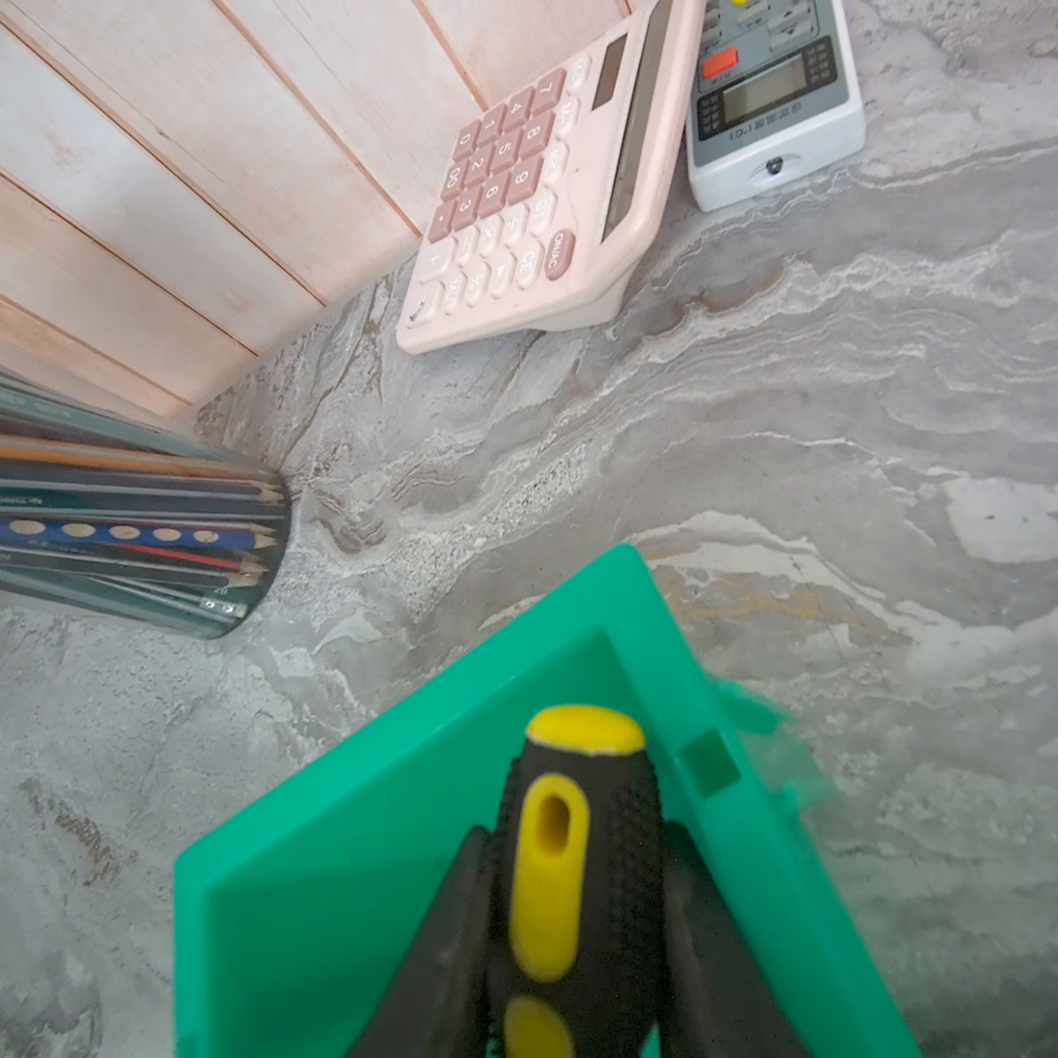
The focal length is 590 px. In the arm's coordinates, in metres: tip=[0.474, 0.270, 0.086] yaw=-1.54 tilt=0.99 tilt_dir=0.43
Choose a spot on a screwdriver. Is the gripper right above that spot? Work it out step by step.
Screwdriver: pixel (581, 860)
Where the gripper would land: (586, 860)
Offset right in the image ≈ 0.010 m
Offset up in the image ≈ 0.002 m
Image right, in the arm's axes = (cos(yaw), sin(yaw)) = (cos(-1.54), sin(-1.54)) = (0.031, -1.000)
Image up, in the arm's axes = (-sin(yaw), cos(yaw)) = (1.000, 0.031)
Move = offset right × image right + offset up × image up = 0.010 × (0.031, -1.000) + 0.002 × (1.000, 0.031) = (0.002, -0.010) m
Target = tip + move = (0.474, 0.270) + (0.002, -0.010) = (0.476, 0.260) m
Distance to move = √(0.002² + (-0.010)²) = 0.010 m
Lined up (within 0.02 m)? 0.010 < 0.02, so yes
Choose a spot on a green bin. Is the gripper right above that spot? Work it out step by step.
Green bin: pixel (316, 871)
Where the gripper would land: (586, 860)
Offset right in the image ≈ -0.064 m
Offset up in the image ≈ -0.005 m
Image right, in the arm's axes = (cos(yaw), sin(yaw)) = (cos(-1.54), sin(-1.54)) = (0.031, -1.000)
Image up, in the arm's axes = (-sin(yaw), cos(yaw)) = (1.000, 0.031)
Move = offset right × image right + offset up × image up = -0.064 × (0.031, -1.000) + (-0.005) × (1.000, 0.031) = (-0.007, 0.064) m
Target = tip + move = (0.474, 0.270) + (-0.007, 0.064) = (0.467, 0.334) m
Distance to move = √((-0.007)² + 0.064²) = 0.064 m
Lined up (within 0.02 m)? 0.064 ≥ 0.02, so no
